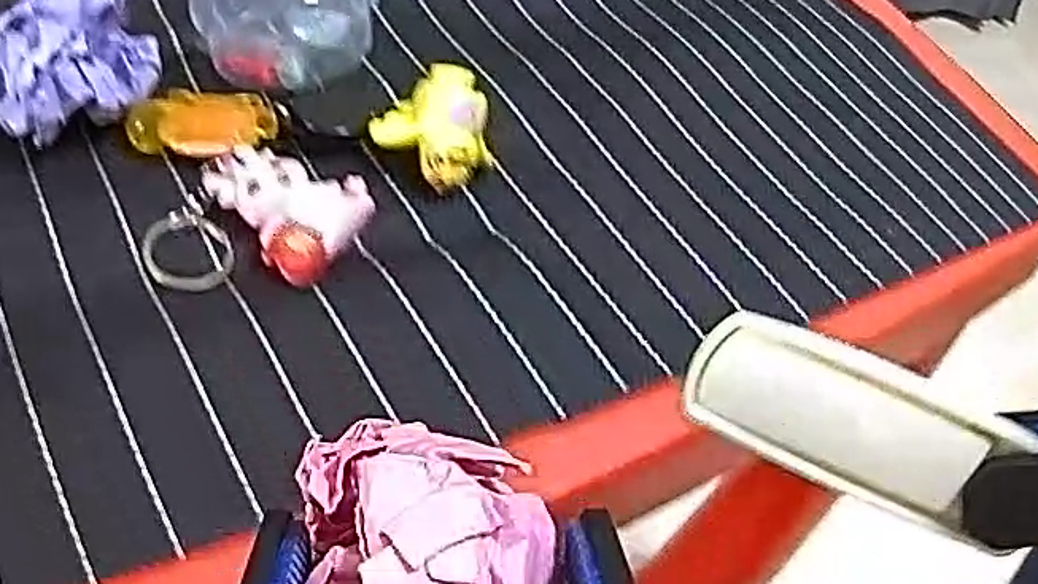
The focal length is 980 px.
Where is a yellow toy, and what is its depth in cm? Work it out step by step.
Pixel: (439, 115)
Edge pixels: (410, 94), (479, 169)
Size in the image = sqrt((479 - 410)^2 + (169 - 94)^2) = 102 px
Physical size ≈ 3.1 cm
Depth = focal length * physical size / size in the image = 980 * 3.1 / 102 = 29.8 cm
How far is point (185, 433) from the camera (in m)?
0.22
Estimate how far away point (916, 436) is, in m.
0.15
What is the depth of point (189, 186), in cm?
27.5
